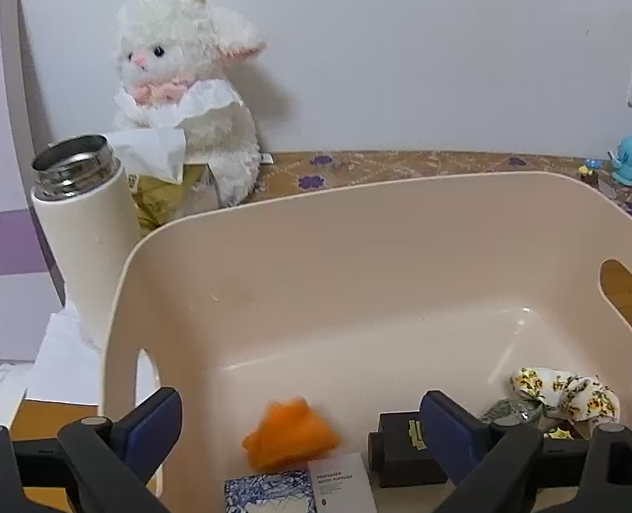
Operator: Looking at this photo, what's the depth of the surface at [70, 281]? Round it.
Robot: 30 centimetres
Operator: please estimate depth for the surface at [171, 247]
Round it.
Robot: 26 centimetres
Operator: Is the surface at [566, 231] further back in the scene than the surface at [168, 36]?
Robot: no
